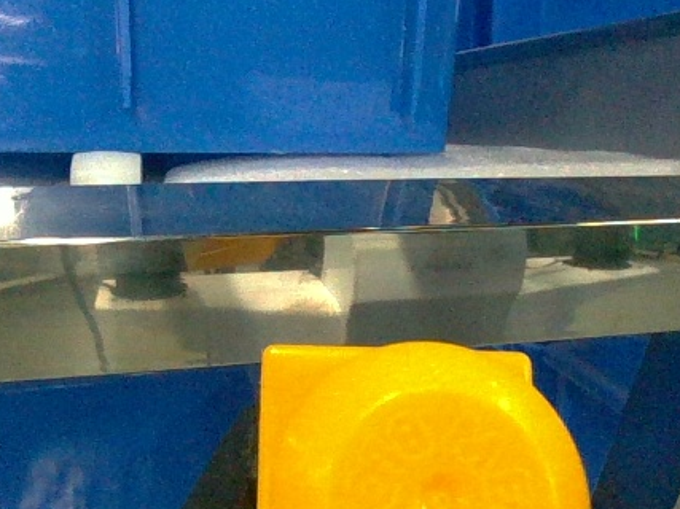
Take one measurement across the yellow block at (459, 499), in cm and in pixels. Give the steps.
Physical size ≈ 3.4 cm
Edge pixels: (258, 499), (588, 499)
Apparent size = 588 - 258 = 330 px
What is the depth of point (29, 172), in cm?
22.3
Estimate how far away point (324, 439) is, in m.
0.063
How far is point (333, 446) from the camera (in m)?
0.062
